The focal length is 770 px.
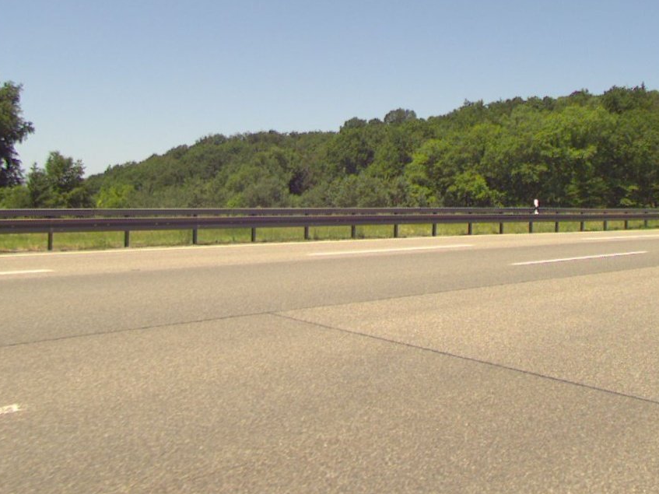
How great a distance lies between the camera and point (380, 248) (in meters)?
18.8

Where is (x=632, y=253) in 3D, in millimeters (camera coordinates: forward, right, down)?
(18457, 6980, 112)

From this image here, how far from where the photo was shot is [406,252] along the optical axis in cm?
1758

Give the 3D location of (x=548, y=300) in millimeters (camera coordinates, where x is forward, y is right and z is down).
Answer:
(10460, 2856, 665)

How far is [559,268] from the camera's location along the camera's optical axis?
48.2 ft

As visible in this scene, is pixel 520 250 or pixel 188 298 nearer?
pixel 188 298

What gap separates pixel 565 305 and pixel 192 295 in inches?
187

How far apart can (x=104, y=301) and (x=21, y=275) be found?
3.32m

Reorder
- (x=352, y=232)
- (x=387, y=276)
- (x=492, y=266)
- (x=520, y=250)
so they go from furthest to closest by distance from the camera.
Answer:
1. (x=352, y=232)
2. (x=520, y=250)
3. (x=492, y=266)
4. (x=387, y=276)

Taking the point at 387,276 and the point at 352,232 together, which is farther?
the point at 352,232

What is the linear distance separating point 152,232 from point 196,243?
3.36 metres

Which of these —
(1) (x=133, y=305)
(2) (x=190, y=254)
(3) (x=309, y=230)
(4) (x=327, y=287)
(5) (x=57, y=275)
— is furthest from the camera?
(3) (x=309, y=230)

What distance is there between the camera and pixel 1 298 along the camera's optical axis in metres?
9.60

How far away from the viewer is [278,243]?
2030 cm

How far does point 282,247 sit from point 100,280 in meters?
7.66

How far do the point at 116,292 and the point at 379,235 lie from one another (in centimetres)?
1517

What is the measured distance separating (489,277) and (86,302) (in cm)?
652

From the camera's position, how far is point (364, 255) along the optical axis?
1659 cm

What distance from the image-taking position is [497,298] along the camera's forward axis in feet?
34.5

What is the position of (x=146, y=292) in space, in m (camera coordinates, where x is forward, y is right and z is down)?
(10.33, -2.47, 0.58)

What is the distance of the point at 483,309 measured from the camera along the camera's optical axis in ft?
31.1

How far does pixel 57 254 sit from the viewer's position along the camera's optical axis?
630 inches
